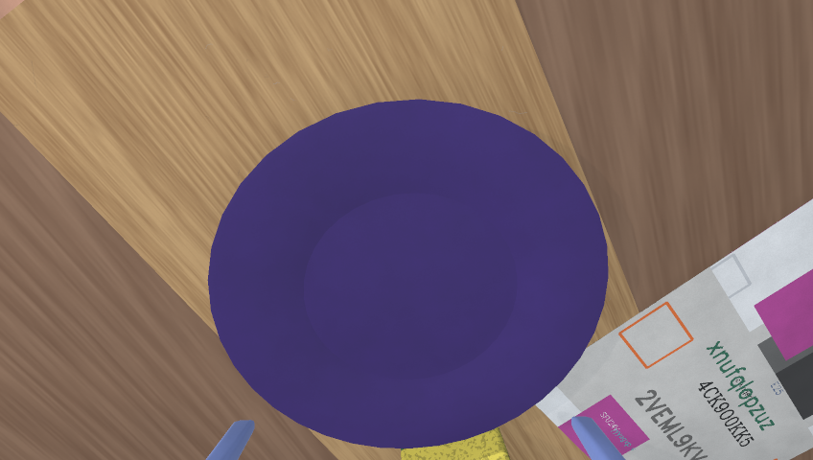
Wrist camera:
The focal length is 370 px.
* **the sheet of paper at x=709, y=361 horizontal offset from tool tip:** 0.203 m to the right
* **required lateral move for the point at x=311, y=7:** left
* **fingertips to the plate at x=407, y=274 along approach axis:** 0.092 m
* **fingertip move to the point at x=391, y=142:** 0.009 m to the left / 0.094 m up / 0.068 m forward
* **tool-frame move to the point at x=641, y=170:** 0.124 m to the right / 0.081 m up / 0.093 m forward
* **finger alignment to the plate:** 0.002 m to the left / 0.023 m up
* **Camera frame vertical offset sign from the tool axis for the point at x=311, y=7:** up
